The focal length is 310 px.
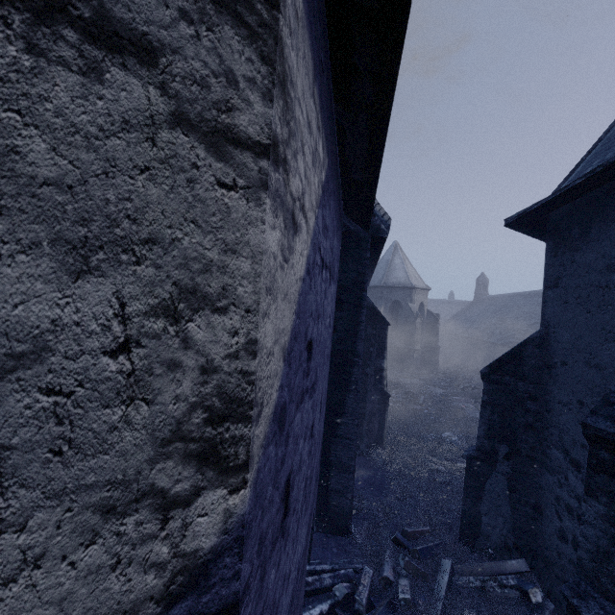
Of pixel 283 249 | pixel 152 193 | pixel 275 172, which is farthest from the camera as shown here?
pixel 283 249

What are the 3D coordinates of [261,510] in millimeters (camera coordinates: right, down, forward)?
(-207, 920, 1392)

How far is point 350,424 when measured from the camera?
23.0 ft

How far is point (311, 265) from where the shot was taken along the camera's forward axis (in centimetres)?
246

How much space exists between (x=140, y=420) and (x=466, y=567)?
7748mm

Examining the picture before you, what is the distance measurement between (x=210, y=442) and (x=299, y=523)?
2270mm

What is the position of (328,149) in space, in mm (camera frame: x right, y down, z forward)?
(205, -1572, 3059)

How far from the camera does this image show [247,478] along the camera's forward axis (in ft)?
3.78

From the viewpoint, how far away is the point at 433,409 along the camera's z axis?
16766 millimetres

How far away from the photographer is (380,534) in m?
6.66

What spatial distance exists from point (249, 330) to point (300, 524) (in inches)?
101

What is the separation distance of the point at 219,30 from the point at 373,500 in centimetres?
937

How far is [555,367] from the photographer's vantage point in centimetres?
562

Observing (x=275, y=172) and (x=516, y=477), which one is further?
(x=516, y=477)

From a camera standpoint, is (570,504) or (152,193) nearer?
(152,193)

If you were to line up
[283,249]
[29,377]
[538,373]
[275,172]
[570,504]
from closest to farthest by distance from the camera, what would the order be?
[29,377] < [275,172] < [283,249] < [570,504] < [538,373]

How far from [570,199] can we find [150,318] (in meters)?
6.90

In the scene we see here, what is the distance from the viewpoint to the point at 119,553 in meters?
0.89

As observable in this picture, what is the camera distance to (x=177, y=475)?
984 mm

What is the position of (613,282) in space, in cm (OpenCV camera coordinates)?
(446, -37, 448)

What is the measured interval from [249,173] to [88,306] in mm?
670

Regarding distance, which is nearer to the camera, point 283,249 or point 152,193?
point 152,193

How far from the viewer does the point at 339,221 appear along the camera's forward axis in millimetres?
5719
